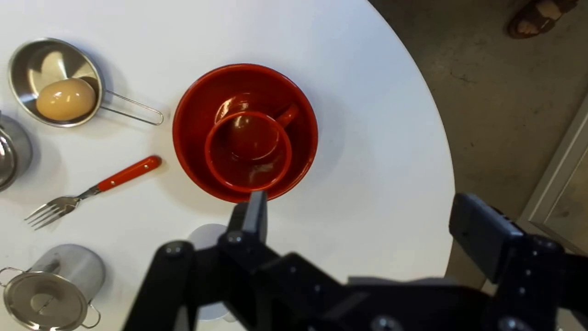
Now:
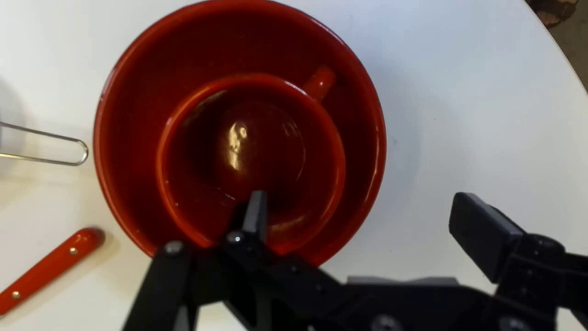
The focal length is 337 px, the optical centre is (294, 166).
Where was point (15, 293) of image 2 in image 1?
[112, 182]
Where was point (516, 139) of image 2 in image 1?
[398, 152]
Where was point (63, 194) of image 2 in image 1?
[143, 135]
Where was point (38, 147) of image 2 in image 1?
[133, 108]
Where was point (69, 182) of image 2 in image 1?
[147, 129]
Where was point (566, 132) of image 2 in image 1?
[426, 153]
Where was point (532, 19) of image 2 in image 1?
[421, 89]
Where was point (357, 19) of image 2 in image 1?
[322, 70]
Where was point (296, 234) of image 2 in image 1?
[264, 184]
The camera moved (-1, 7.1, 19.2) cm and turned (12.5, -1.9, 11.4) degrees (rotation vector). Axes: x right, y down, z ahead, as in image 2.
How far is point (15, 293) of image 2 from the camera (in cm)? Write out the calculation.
In image 1: (112, 182)
Lens distortion: small
Corrected for the turn = (112, 182) rotated by (-12.5, 1.9, -11.4) degrees = (132, 293)
Disparity in x = 132 - 15 = 117 px
Pixels from centre = 132 - 294 = -162 px
Depth = (focal length · move right - pixels from centre · move ahead) / disparity = (337 · (-1) - (-162) · 19.2) / 117 = (-337 - (-3110.4)) / 117 = 2773.4 / 117 = 23.7 cm
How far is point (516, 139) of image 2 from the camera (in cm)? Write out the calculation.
In image 1: (398, 152)
Lens distortion: small
Corrected for the turn = (398, 152) rotated by (-12.5, 1.9, -11.4) degrees = (414, 204)
Disparity in x = 414 - 516 = -102 px
Pixels from centre = 414 - 294 = 120 px
Depth = (focal length · move right - pixels from centre · move ahead) / disparity = (337 · (-1) - 120 · 19.2) / (-102) = (-337 - 2304) / (-102) = -2641 / (-102) = 25.9 cm
